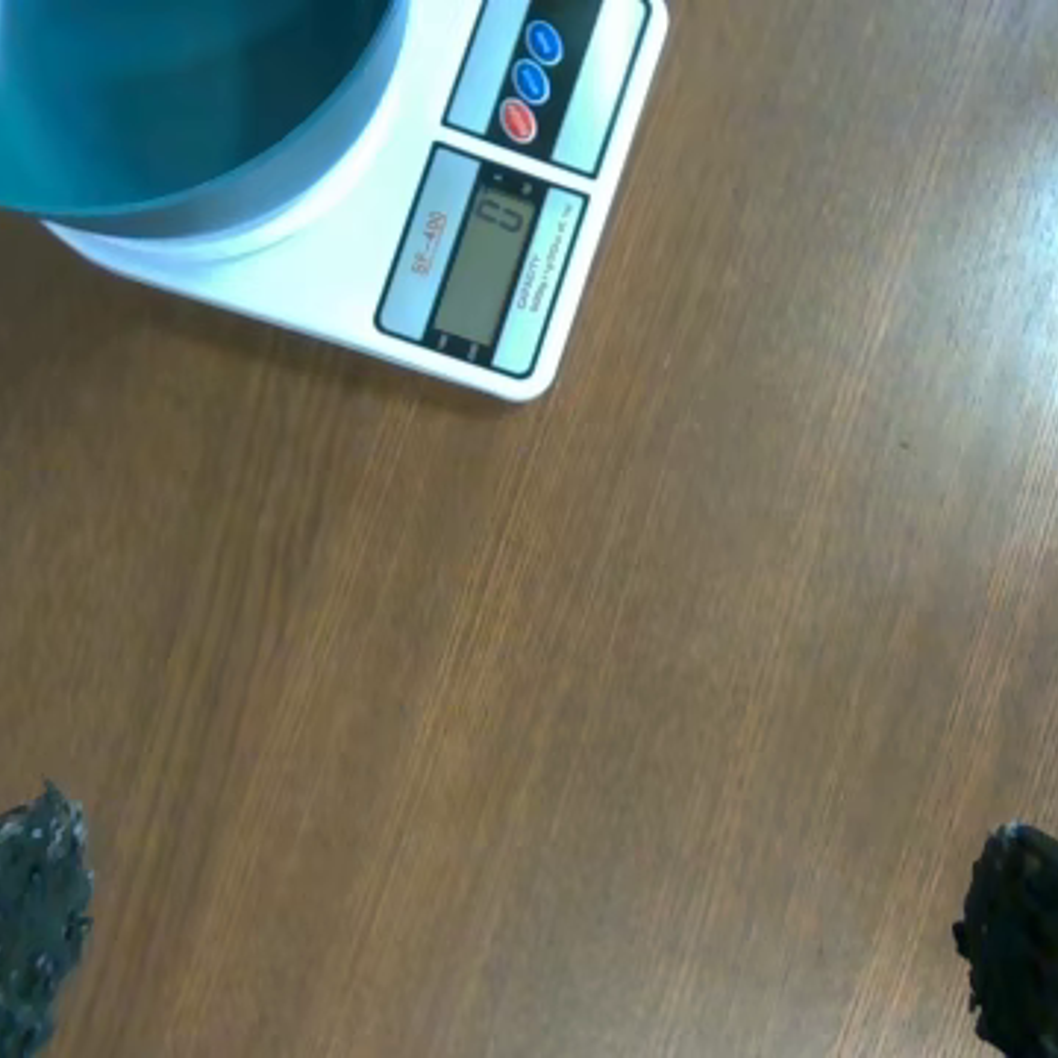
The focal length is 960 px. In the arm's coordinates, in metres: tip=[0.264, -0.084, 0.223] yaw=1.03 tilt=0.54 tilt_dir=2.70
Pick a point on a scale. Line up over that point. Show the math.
Scale: at (418, 263)
Going straight down, the gripper lands at: (576, 683)
Error right in the image ≈ -0.053 m
Error up in the image ≈ 0.139 m
Image right, in the arm's axes = (cos(yaw), sin(yaw)) = (cos(1.03), sin(1.03)) = (0.515, 0.857)
Image up, in the arm's axes = (-sin(yaw), cos(yaw)) = (-0.857, 0.515)
Move = error right · image right + error up · image up = -0.053 · (0.515, 0.857) + 0.139 · (-0.857, 0.515) = (-0.146, 0.026) m
Goal = tip + move = (0.264, -0.084) + (-0.146, 0.026) = (0.118, -0.058) m
Distance to move = √((-0.146)² + 0.026²) = 0.148 m
Lined up already (within 0.02 m)? 0.148 ≥ 0.02, so no
